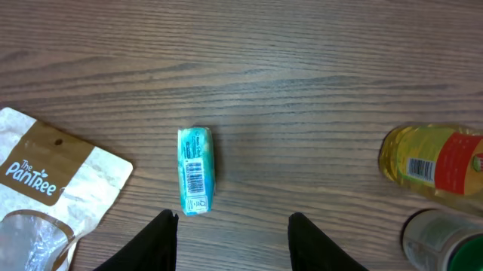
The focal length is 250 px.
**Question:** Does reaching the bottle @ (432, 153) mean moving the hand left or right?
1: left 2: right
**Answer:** 2

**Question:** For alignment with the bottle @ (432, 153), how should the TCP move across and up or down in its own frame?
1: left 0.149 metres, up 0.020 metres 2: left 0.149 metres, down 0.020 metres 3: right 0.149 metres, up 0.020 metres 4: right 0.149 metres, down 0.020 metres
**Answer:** 4

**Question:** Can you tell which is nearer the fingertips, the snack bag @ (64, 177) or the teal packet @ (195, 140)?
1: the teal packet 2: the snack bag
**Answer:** 1

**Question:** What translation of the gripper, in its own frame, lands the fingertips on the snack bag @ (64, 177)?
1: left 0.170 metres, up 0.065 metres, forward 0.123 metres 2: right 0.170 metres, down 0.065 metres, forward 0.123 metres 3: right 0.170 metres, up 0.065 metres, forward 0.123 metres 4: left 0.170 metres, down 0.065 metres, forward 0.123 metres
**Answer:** 4

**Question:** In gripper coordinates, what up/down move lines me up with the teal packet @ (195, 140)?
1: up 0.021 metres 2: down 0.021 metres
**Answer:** 2

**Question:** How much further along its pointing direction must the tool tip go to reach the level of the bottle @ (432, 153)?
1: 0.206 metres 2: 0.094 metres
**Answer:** 2

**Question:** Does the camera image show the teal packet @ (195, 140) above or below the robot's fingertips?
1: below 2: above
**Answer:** 2

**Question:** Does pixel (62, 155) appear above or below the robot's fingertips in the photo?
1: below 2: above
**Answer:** 2

